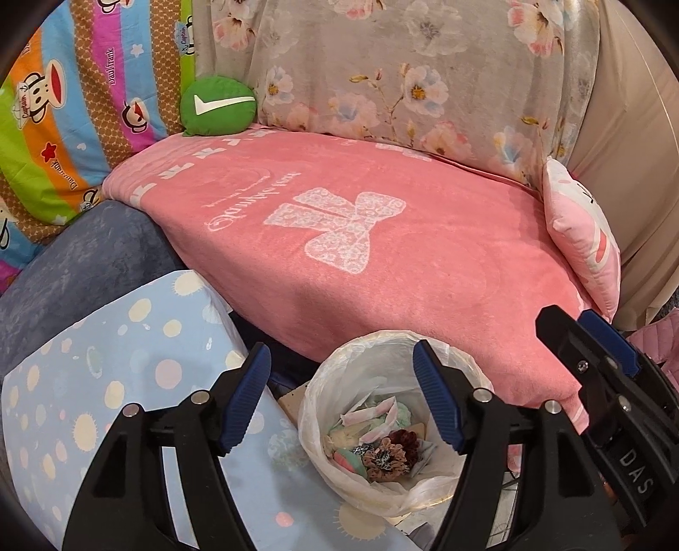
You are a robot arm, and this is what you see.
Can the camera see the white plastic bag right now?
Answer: yes
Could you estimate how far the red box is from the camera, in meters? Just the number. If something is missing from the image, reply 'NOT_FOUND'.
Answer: NOT_FOUND
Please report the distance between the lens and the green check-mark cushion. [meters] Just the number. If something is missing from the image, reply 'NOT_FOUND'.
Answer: 0.865
